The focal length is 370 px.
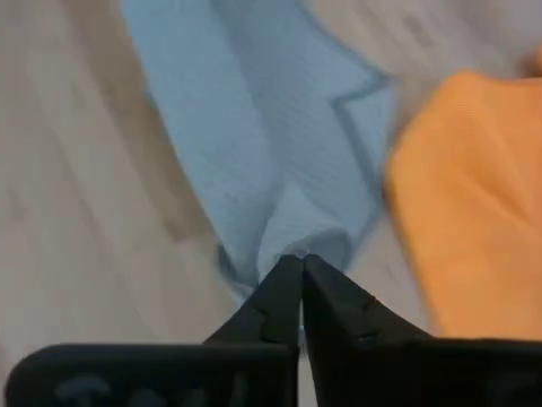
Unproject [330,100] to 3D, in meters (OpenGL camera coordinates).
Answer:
(0.047, 0.082, -0.293)

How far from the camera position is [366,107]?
29.3 cm

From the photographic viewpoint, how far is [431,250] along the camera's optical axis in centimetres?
26.8

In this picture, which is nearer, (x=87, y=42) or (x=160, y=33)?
(x=160, y=33)

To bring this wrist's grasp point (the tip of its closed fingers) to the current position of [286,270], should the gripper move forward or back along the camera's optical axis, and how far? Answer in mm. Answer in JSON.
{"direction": "back", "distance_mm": 17}

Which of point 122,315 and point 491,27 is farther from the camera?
point 491,27

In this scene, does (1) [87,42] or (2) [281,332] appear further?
(1) [87,42]

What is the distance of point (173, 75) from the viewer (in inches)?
10.07

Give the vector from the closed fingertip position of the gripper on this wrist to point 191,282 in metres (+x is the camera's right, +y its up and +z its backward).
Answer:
(-0.065, -0.037, -0.151)

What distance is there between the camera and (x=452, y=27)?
1.019ft

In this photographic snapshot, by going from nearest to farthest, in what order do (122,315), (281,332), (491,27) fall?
(281,332)
(122,315)
(491,27)

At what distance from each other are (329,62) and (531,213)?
0.190 m

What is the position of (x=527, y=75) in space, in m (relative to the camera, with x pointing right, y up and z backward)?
(0.211, 0.105, -0.305)

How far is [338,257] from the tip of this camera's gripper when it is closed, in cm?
16.4

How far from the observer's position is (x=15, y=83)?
28.3 centimetres

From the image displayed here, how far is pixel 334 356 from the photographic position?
6.8 cm

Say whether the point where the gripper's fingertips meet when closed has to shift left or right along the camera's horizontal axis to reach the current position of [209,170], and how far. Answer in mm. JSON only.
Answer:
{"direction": "left", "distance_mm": 51}

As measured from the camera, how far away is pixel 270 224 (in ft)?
0.811

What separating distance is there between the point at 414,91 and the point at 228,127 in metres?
0.154

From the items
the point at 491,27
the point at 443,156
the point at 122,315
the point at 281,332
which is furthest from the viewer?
the point at 491,27

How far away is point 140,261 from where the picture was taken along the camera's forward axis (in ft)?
0.858

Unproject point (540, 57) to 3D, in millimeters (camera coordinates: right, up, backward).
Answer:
(214, 116, -295)

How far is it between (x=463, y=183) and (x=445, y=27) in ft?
0.449

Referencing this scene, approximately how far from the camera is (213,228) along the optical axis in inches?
10.48

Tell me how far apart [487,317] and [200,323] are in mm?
203

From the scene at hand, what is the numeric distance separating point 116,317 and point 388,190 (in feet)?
0.713

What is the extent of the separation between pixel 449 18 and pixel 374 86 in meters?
0.093
